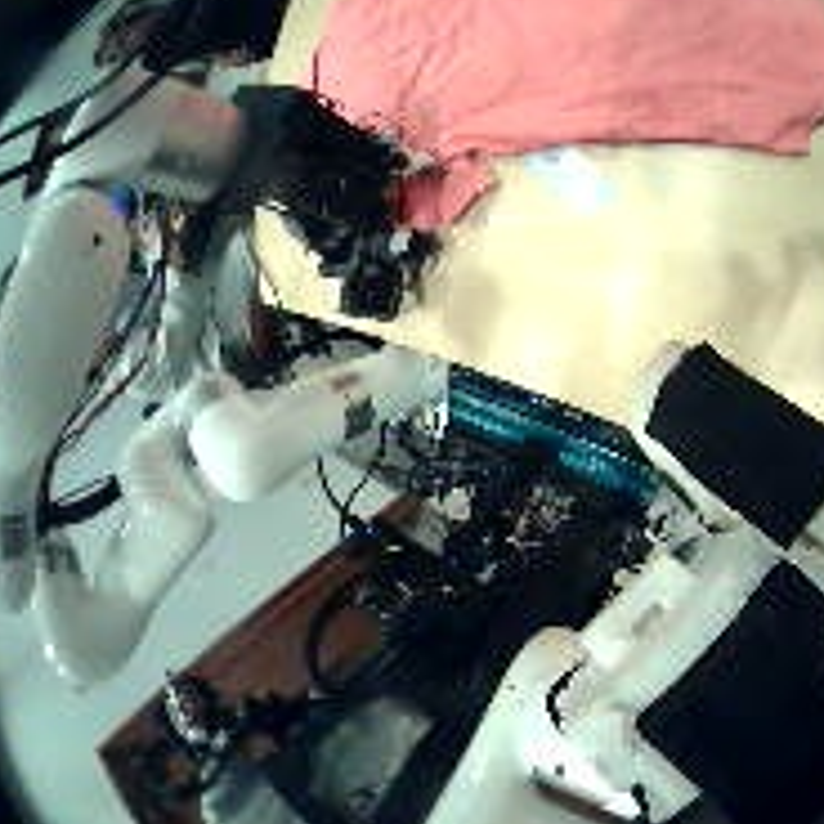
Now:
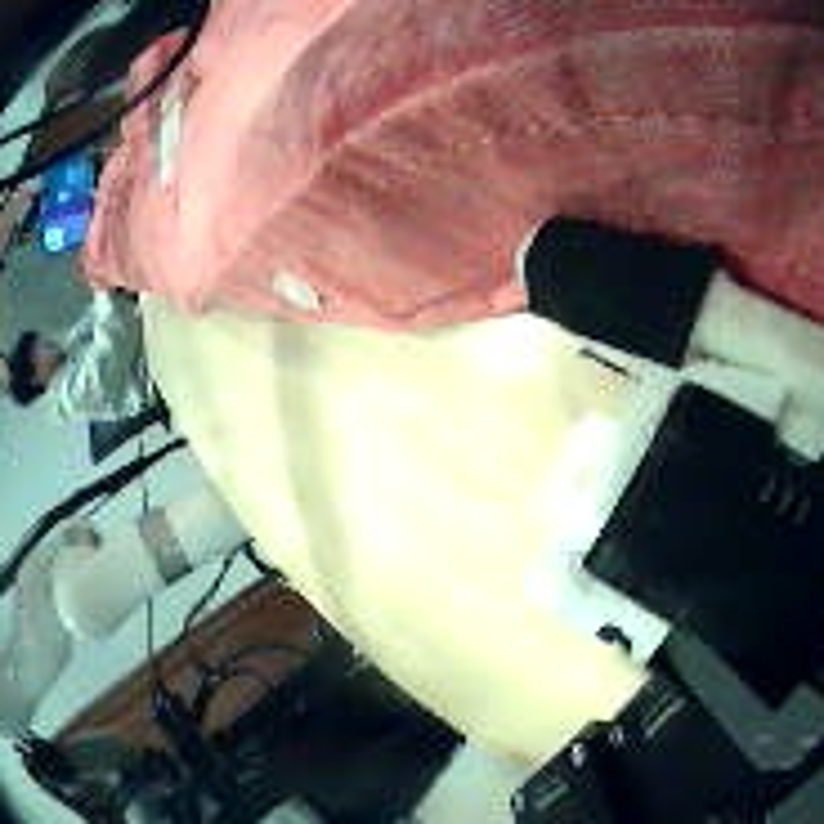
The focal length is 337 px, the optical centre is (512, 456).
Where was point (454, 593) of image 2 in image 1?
[745, 248]
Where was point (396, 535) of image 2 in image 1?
[711, 225]
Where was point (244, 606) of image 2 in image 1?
[321, 575]
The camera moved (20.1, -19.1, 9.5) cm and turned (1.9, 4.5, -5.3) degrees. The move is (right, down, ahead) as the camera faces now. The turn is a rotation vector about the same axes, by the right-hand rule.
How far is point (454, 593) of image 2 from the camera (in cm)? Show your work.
Match in image 1: (745, 248)
Lens distortion: too large to triangulate
Depth by eye ≈ 12.6 cm
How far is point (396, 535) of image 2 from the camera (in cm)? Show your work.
Match in image 1: (711, 225)
Lens distortion: too large to triangulate
Depth by eye ≈ 13.0 cm
